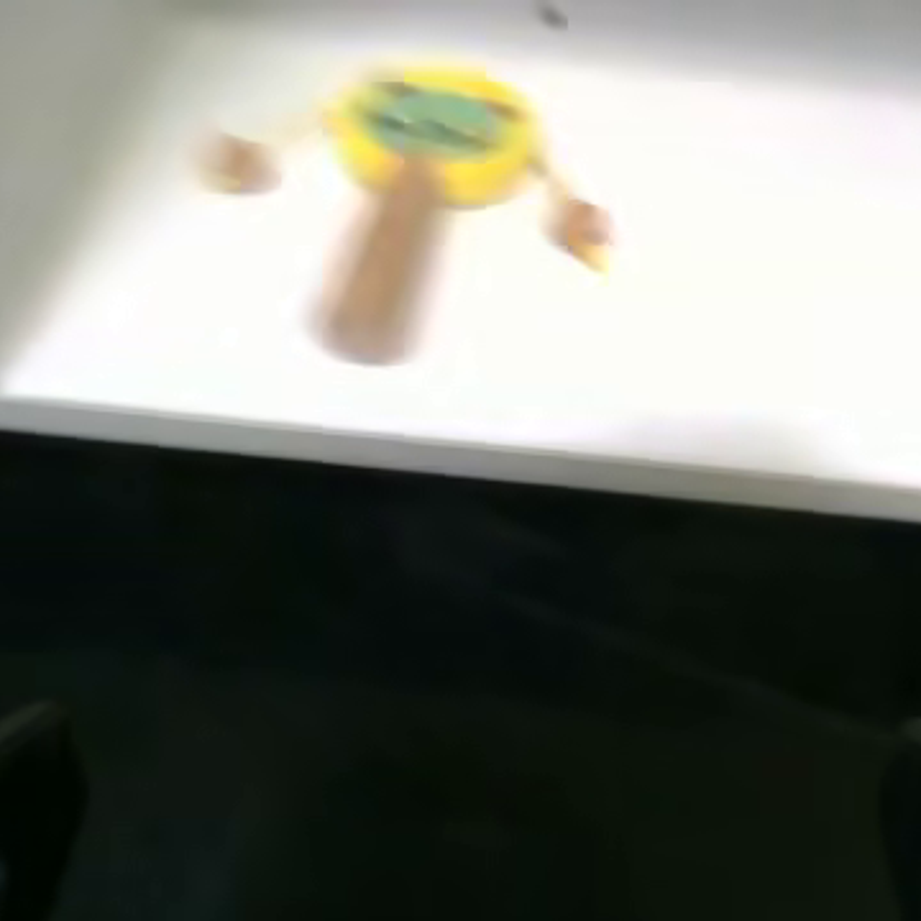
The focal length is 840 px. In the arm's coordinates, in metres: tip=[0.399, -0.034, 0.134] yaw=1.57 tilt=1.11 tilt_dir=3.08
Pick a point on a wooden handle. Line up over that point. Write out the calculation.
Wooden handle: at (402, 177)
Spot straight below the gripper: (460, 827)
Error right in the image ≈ -0.023 m
Error up in the image ≈ 0.139 m
Image right, in the arm's axes = (cos(yaw), sin(yaw)) = (cos(1.57), sin(1.57)) = (0.001, 1.000)
Image up, in the arm's axes = (-sin(yaw), cos(yaw)) = (-1.000, 0.001)
Move = error right × image right + error up × image up = -0.023 × (0.001, 1.000) + 0.139 × (-1.000, 0.001) = (-0.139, -0.023) m
Goal = tip + move = (0.399, -0.034) + (-0.139, -0.023) = (0.260, -0.057) m
Distance to move = √((-0.139)² + (-0.023)²) = 0.141 m
Already lined up (within 0.02 m)? 0.141 ≥ 0.02, so no
